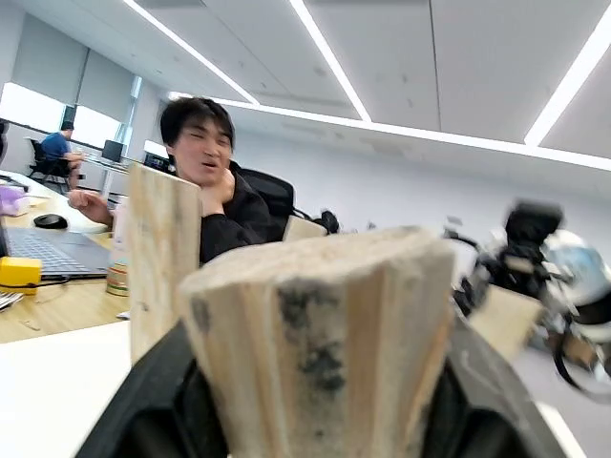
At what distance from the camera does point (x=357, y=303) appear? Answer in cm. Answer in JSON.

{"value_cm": 5.2}

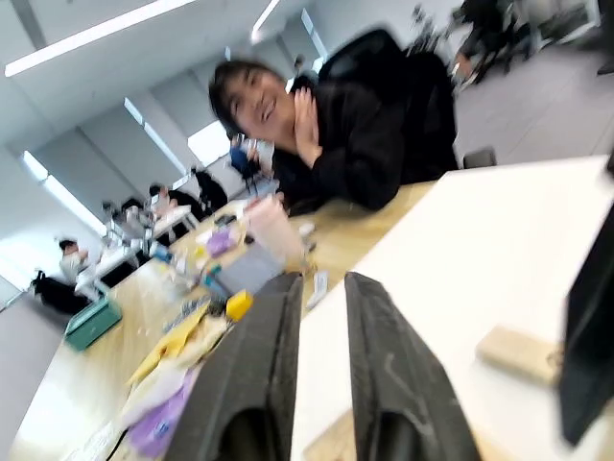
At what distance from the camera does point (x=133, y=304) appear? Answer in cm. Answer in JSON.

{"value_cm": 97.2}

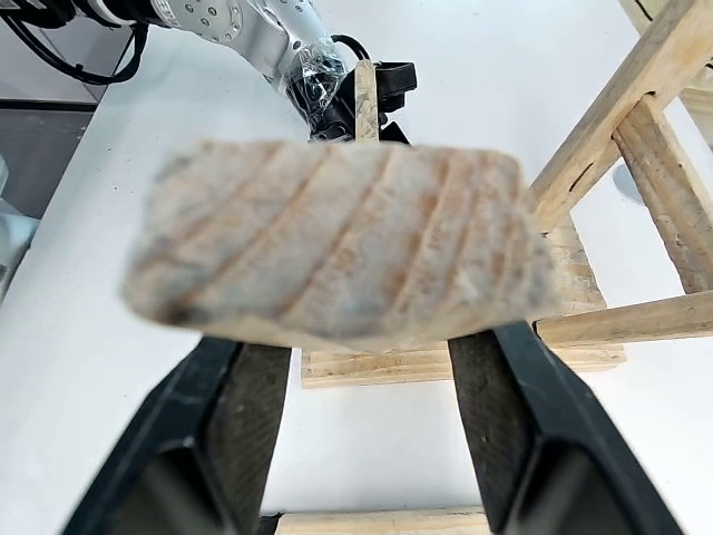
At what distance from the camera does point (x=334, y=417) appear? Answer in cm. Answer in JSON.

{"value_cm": 22.4}

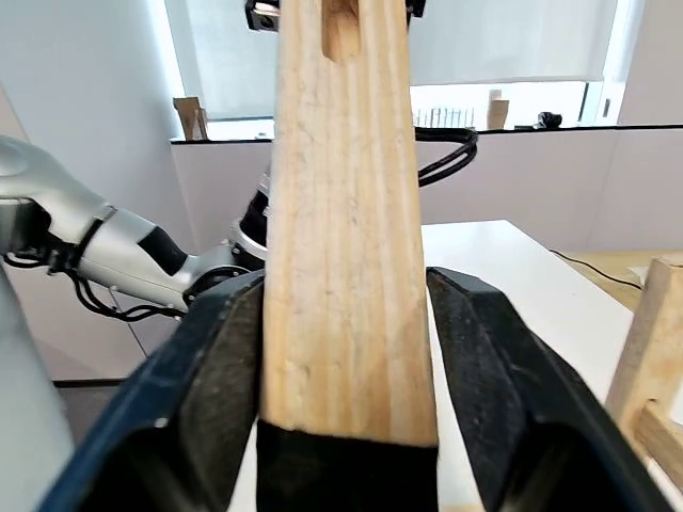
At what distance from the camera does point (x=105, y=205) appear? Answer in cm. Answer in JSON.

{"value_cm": 31.3}

